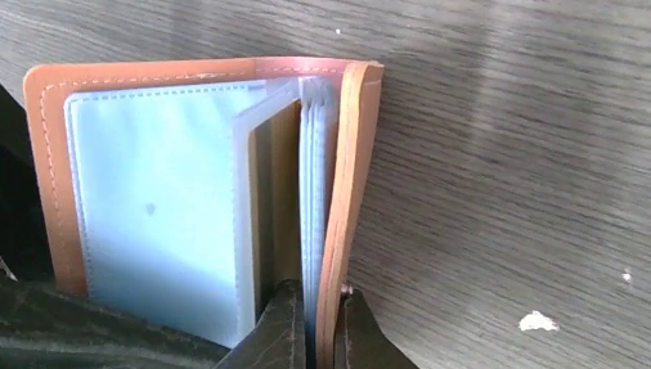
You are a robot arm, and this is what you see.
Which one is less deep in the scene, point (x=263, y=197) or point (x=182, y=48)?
point (x=263, y=197)
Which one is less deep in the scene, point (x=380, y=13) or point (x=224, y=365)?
point (x=224, y=365)
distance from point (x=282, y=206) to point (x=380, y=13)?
6.0 cm
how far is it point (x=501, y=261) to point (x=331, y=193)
5.9 cm
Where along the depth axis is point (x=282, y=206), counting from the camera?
13.0 cm
